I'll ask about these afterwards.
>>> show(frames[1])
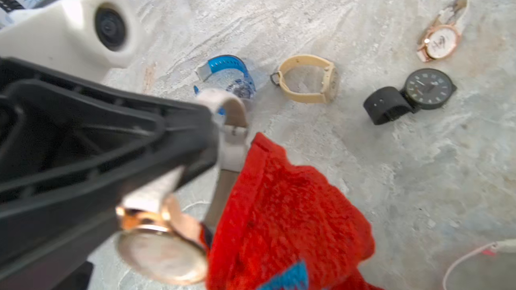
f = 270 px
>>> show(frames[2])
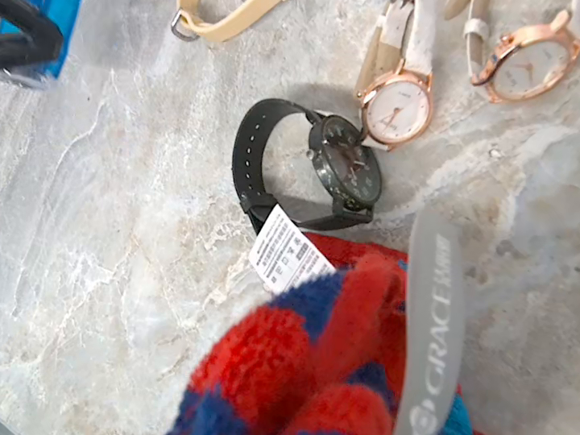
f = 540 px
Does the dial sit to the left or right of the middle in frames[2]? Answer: right
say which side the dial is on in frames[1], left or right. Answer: right
